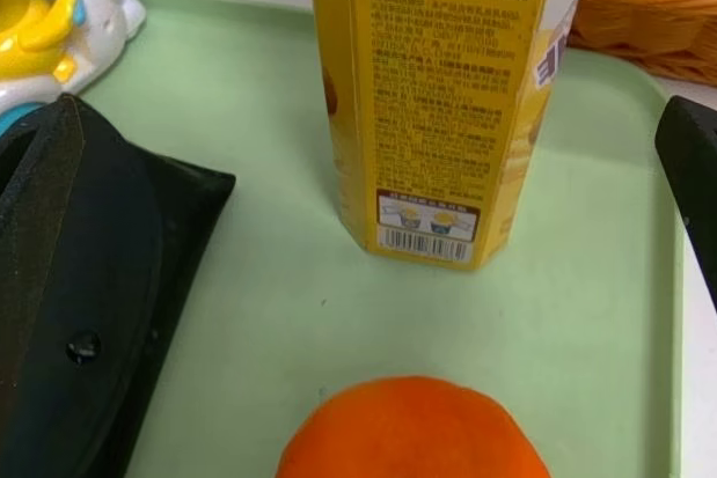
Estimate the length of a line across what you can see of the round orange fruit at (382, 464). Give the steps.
True size ≈ 6.4 cm
Edges: (279, 464), (546, 466)
Size in the image = √((546 - 279)² + (466 - 464)²) = 267 px
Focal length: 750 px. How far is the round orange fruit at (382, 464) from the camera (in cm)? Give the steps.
Distance = focal length · true size / size in the image = 750 · 6.4 / 267 = 18.0 cm
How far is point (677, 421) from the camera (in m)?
0.23
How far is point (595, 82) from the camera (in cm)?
30.1
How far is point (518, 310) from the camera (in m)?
0.26
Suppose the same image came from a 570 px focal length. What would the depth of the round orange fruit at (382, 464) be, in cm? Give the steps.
Distance = focal length · true size / size in the image = 570 · 6.4 / 267 = 13.7 cm
